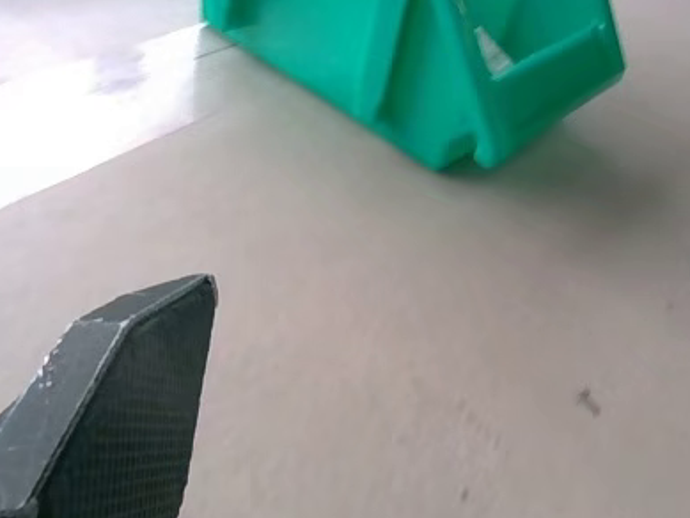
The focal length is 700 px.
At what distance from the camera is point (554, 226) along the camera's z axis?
283 millimetres

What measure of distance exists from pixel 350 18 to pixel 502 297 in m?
0.12

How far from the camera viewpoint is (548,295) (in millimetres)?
252

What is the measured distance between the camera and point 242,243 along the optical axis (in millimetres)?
244

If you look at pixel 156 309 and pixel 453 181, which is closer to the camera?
pixel 156 309

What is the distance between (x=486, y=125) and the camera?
0.25m

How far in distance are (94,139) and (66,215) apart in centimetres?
4.6

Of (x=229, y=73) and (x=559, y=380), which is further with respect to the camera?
(x=229, y=73)

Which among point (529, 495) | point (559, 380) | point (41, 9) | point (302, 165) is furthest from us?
point (41, 9)

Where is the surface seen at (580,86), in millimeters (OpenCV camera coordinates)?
(102, -75, 296)

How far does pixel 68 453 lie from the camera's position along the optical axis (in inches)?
2.52

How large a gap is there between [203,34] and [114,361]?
30.3cm

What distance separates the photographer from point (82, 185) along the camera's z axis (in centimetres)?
25.1

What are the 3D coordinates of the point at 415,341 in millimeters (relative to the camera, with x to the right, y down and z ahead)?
(23, 26, 224)

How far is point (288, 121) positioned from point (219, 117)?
2.9 cm

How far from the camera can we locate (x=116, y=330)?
7.6 cm

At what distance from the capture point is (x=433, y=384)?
211mm

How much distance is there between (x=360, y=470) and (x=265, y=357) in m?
0.04

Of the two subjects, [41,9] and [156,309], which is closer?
[156,309]

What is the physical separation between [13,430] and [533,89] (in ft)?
0.79

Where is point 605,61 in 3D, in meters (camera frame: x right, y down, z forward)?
(0.116, -0.089, 0.305)

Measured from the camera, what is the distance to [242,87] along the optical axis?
1.046 ft

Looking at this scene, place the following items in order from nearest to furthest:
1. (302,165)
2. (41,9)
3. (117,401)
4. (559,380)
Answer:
(117,401), (559,380), (302,165), (41,9)
